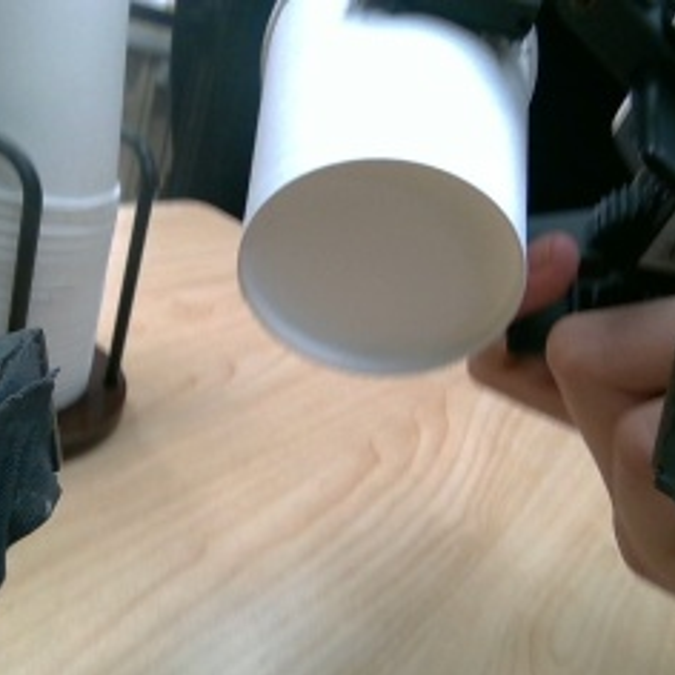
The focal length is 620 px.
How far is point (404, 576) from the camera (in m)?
0.269
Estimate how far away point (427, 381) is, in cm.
44.3
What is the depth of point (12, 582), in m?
0.211
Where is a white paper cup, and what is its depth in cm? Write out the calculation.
Pixel: (381, 273)
Edges: (253, 173), (525, 209)
Apparent span = sqrt((525 - 253)^2 + (209 - 173)^2) = 274 px
True span ≈ 5.1 cm
Depth = focal length * true span / apparent span = 620 * 5.1 / 274 = 11.5 cm
